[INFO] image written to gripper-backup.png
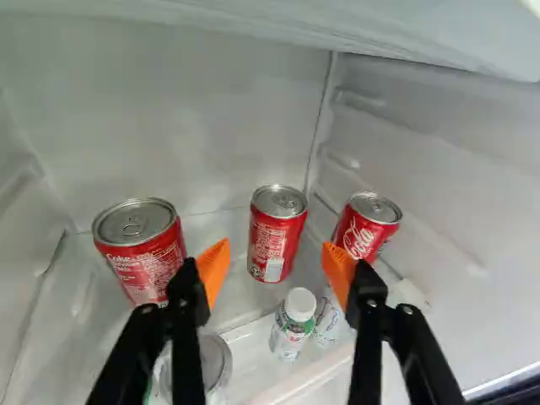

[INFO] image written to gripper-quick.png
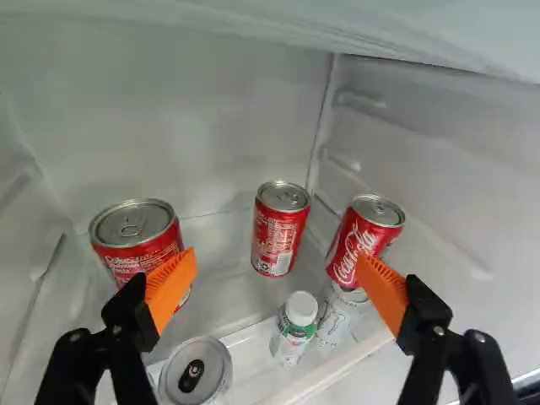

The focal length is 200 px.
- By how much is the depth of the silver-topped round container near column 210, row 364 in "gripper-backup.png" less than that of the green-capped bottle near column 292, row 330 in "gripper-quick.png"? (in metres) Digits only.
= 0.071
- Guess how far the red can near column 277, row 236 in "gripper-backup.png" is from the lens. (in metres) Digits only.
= 0.189
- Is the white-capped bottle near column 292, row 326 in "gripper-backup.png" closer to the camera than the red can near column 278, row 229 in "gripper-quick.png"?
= no
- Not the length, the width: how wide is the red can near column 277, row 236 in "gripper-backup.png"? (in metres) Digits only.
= 0.051
